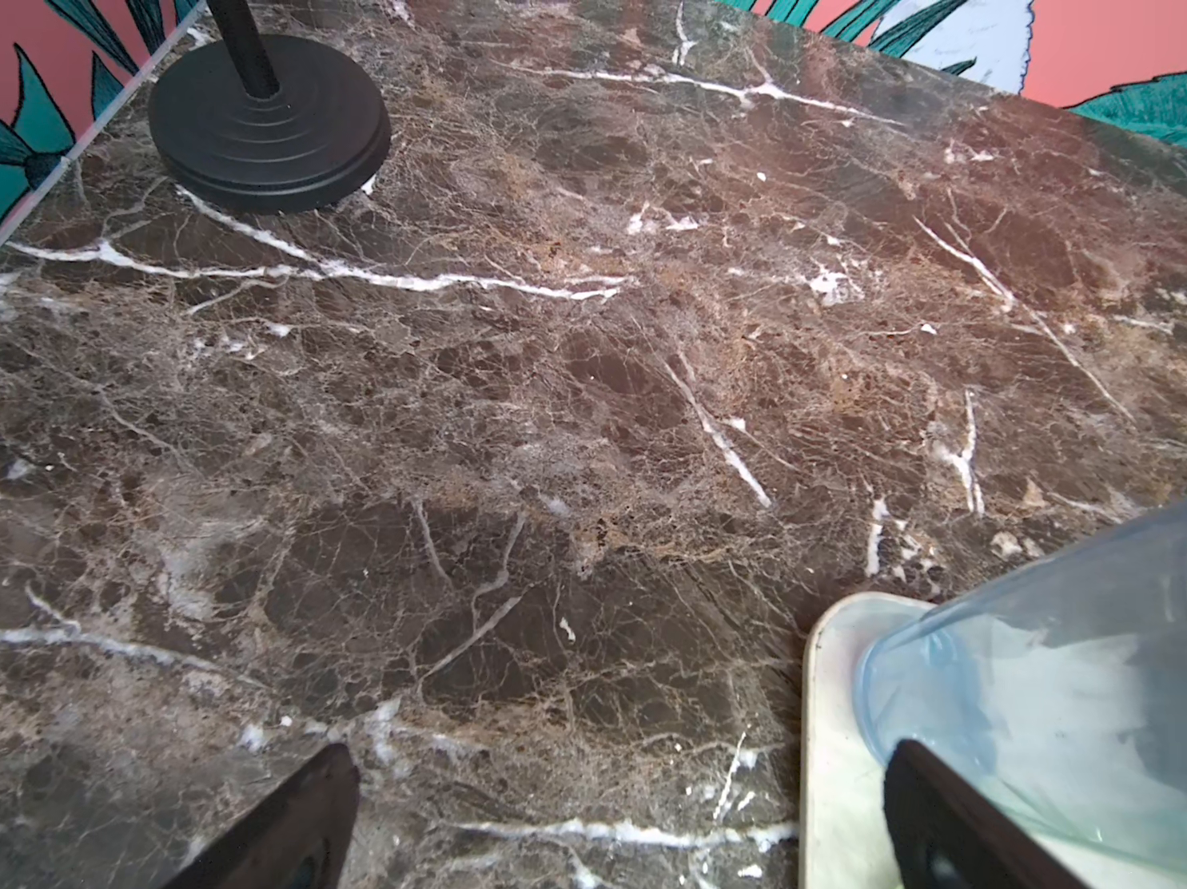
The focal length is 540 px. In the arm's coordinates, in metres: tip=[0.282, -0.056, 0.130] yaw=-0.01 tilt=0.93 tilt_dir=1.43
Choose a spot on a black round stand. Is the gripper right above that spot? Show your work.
Black round stand: at (272, 125)
Spot straight below the gripper: (554, 759)
Offset right in the picture ~ -0.157 m
Offset up in the picture ~ 0.270 m
Picture right, in the arm's axes = (cos(yaw), sin(yaw)) = (cos(-0.01), sin(-0.01)) = (1.000, -0.010)
Picture up, in the arm's axes = (-sin(yaw), cos(yaw)) = (0.010, 1.000)
Move = offset right * picture right + offset up * picture up = -0.157 * (1.000, -0.010) + 0.270 * (0.010, 1.000) = (-0.154, 0.272) m
New position = tip + move = (0.282, -0.056) + (-0.154, 0.272) = (0.128, 0.216) m
Distance to move = sqrt((-0.154)**2 + 0.272**2) = 0.313 m
Lined up (within 0.02 m)? 0.313 >= 0.02, so no
